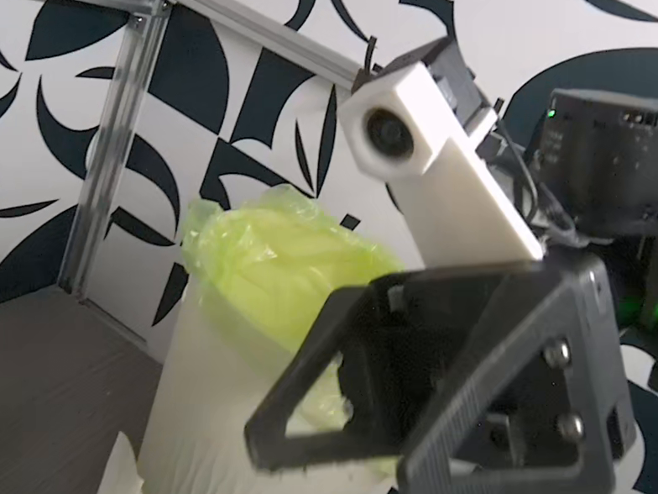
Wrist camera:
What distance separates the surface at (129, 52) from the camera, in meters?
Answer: 0.757 meters
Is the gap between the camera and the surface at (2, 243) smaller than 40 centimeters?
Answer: no
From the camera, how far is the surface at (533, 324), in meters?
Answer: 0.159 meters
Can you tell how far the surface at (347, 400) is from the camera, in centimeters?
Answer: 22.6 centimeters
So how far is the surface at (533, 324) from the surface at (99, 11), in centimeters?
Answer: 69.7 centimeters
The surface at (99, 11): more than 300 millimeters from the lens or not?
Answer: yes
